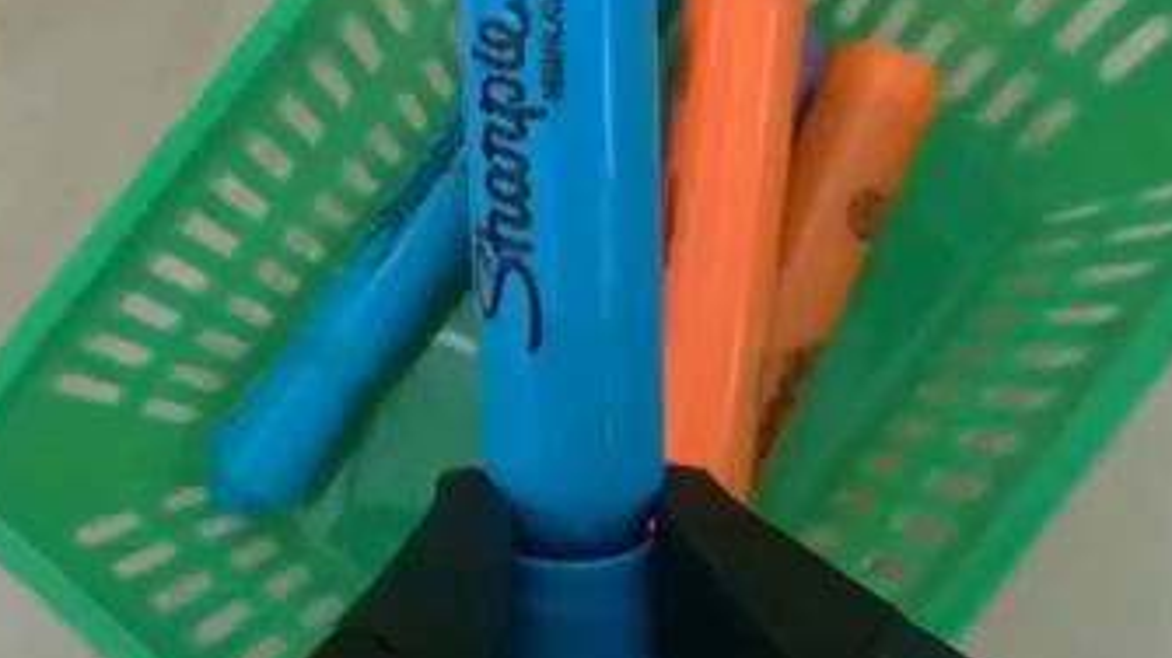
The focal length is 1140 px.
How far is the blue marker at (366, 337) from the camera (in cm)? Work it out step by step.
Physical size: about 1.6 cm
Endpoints: (318, 300), (393, 358)
Size in pixels = sqrt((393 - 318)^2 + (358 - 300)^2) = 95 px
Distance from the camera = focal length * physical size / size in pixels = 1140 * 1.6 / 95 = 19.2 cm
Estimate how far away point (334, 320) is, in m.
0.190
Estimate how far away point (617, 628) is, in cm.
9.5
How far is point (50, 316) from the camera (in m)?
0.164
